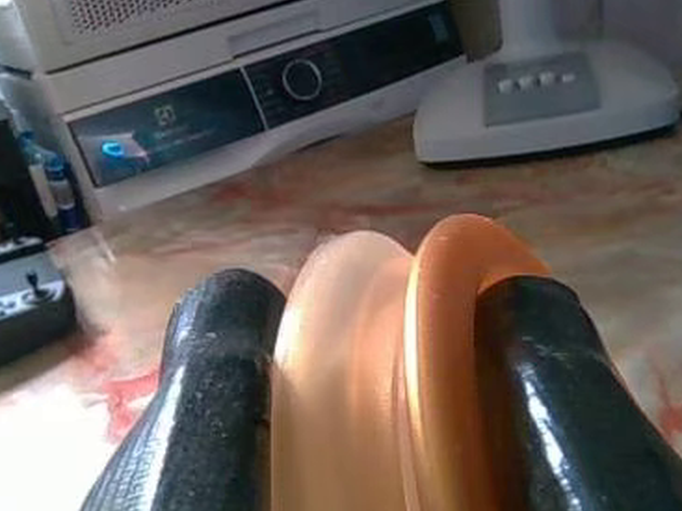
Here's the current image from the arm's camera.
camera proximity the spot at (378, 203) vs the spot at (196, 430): spot at (196, 430)
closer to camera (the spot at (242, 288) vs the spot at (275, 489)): spot at (275, 489)
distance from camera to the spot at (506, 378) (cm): 8
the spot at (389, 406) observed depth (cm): 8
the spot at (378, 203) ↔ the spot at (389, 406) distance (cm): 56
